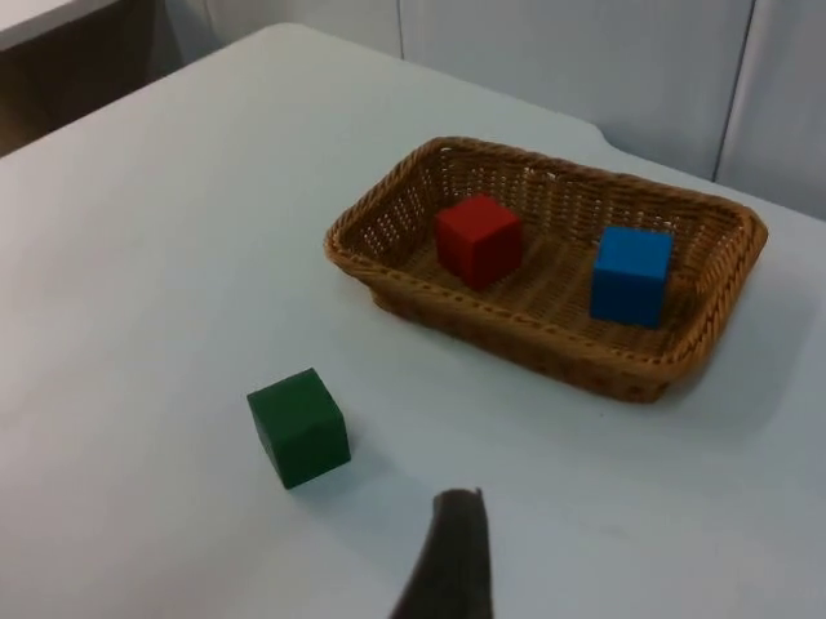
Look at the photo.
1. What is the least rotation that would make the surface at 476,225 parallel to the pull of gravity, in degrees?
89°
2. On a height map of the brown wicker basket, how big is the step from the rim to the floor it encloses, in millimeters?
55 mm
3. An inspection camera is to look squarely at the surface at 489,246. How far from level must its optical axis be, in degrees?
2°
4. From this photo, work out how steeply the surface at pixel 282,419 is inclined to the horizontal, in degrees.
0°
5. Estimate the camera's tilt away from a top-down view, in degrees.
47°
